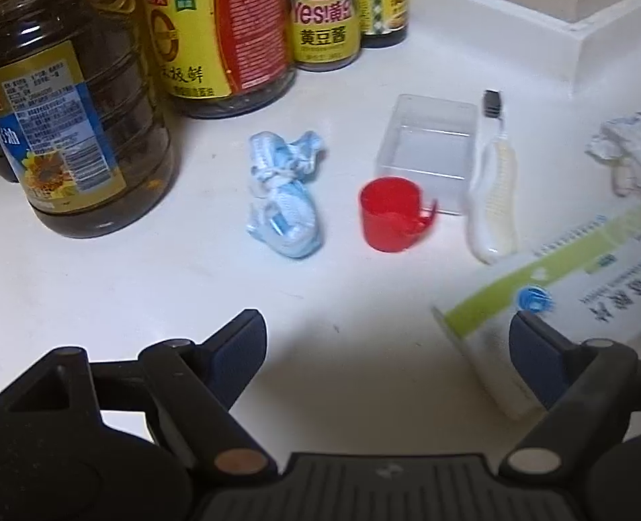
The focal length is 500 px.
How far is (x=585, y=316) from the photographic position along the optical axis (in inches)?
7.93

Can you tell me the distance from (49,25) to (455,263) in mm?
250

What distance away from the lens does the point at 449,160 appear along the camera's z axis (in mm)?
321

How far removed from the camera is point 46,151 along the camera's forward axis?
24.5cm

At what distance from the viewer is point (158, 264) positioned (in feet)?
0.93

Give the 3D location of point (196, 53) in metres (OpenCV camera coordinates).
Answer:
(-0.092, -0.144, 0.329)

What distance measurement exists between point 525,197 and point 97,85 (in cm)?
26.0

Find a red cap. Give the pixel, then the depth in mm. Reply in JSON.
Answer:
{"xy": [392, 214], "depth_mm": 260}

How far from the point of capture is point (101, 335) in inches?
9.97

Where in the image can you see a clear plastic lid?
(428, 144)

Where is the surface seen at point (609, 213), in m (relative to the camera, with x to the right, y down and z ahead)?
(0.157, -0.023, 0.240)

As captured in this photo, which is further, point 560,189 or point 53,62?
point 560,189

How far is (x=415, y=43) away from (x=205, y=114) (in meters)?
0.22

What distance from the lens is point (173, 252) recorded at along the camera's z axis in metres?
0.29

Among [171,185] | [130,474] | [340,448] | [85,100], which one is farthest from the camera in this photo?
[171,185]

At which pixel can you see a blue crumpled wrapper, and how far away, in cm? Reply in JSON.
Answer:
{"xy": [284, 190], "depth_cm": 26.8}

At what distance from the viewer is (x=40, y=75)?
8.46 inches

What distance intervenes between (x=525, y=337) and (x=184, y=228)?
0.23 m

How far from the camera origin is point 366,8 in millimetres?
411

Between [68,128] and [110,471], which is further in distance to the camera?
[68,128]

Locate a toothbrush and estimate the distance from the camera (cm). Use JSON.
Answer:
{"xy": [492, 188], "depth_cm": 28.5}
